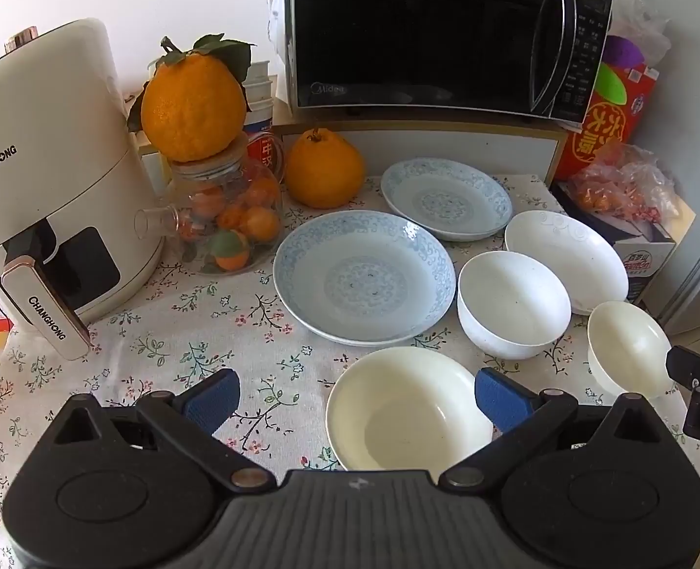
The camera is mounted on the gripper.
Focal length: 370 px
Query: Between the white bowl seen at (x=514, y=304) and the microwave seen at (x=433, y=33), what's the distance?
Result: about 33.1 centimetres
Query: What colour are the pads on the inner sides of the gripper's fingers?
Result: The pads are dark blue.
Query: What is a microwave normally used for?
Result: It is normally used for heating or cooking food.
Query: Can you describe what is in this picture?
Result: A robot gripper faces a table with a floral cloth that holds bowls, plates, oranges, a glass jug of small fruit and an air fryer, with a microwave behind them.
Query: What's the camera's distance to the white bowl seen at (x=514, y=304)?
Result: about 35.4 centimetres
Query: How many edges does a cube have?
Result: Twelve edges
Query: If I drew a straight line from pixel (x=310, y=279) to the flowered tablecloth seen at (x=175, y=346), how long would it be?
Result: about 15.0 centimetres
